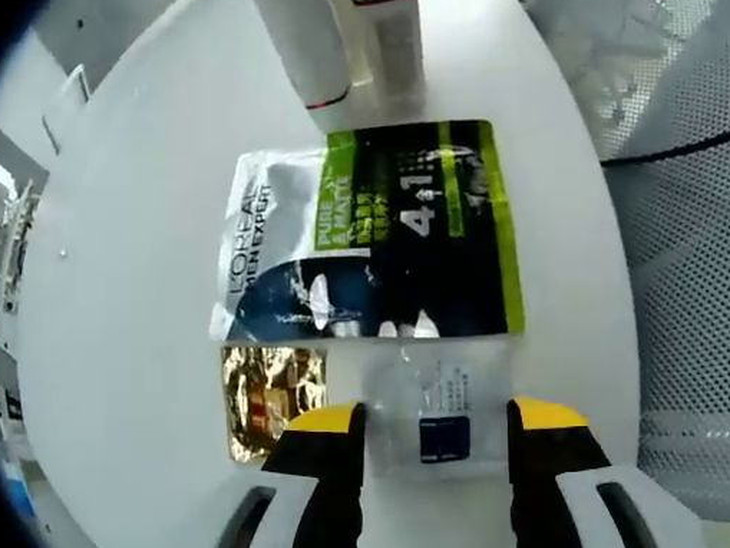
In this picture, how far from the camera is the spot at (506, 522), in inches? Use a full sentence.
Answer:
The camera is separated from the spot at (506, 522) by 3.8 inches.
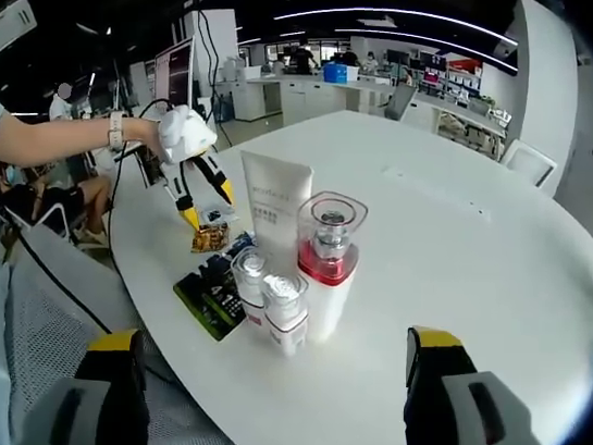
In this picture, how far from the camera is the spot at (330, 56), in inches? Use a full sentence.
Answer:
The camera is separated from the spot at (330, 56) by 176.6 inches.
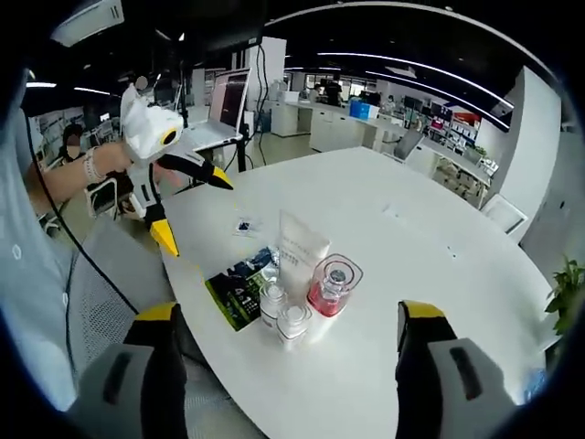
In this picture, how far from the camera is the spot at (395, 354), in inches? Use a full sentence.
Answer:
The camera is separated from the spot at (395, 354) by 8.6 inches.
